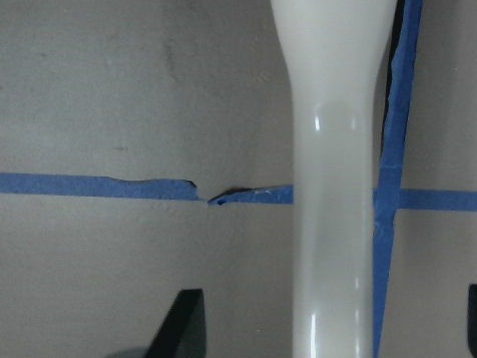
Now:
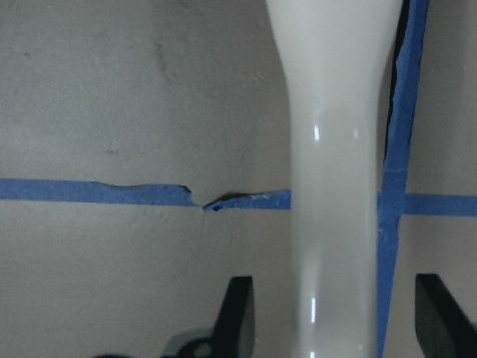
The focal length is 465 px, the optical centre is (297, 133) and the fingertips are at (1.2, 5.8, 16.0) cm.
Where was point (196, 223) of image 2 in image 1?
[201, 216]
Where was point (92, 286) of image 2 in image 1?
[100, 278]
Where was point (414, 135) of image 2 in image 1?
[408, 133]
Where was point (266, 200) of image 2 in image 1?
[268, 194]
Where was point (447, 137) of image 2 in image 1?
[440, 135]
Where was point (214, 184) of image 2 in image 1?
[219, 178]
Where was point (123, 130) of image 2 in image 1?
[133, 128]
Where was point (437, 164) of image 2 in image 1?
[430, 161]
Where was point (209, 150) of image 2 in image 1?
[215, 147]
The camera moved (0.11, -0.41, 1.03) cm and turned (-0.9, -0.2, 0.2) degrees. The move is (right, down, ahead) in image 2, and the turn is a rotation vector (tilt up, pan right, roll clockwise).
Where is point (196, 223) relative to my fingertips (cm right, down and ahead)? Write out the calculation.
Match in image 1: (201, 216)
Lens distortion: small
Corrected for the turn = (201, 216) rotated by (0.9, 0.2, -0.2) degrees = (203, 209)
Shift in y = 209 - 223 = -14 px
Pixels from centre = 209 - 133 = 76 px
Depth = (focal length * move down - pixels from centre * move ahead) / shift = (465 * (-0.41) - 76 * 1.03) / (-14) = (-190.65 - 78.28) / (-14) = -268.93 / (-14) = 19.2 cm
Right of the camera = (x - centre x) * depth / focal length = (196 - 297) * 19.2 / 465 = -4.2 cm
Down from the camera = (y - centre y) * depth / focal length = (223 - 133) * 19.2 / 465 = 3.7 cm
Offset = (right, down, depth) - fingertips = (-4.2, 3.7, 19.2) - (1.2, 5.8, 16.0) = (-5.4, -2.1, 3.2) cm
Between the fingers? no
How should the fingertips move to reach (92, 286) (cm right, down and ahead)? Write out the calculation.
Match in image 1: (100, 278)
Lens distortion: small
Corrected for the turn = (100, 278) rotated by (0.9, 0.2, -0.2) degrees = (103, 270)
Shift in y = 270 - 286 = -16 px
Pixels from centre = 270 - 133 = 137 px
Depth = (focal length * move down - pixels from centre * move ahead) / shift = (465 * (-0.41) - 137 * 1.03) / (-16) = (-190.65 - 141.11) / (-16) = -331.76 / (-16) = 20.7 cm
Right of the camera = (x - centre x) * depth / focal length = (92 - 297) * 20.7 / 465 = -9.1 cm
Down from the camera = (y - centre y) * depth / focal length = (286 - 133) * 20.7 / 465 = 6.8 cm
Offset = (right, down, depth) - fingertips = (-9.1, 6.8, 20.7) - (1.2, 5.8, 16.0) = (-10.3, 1.0, 4.7) cm
Between the fingers? no
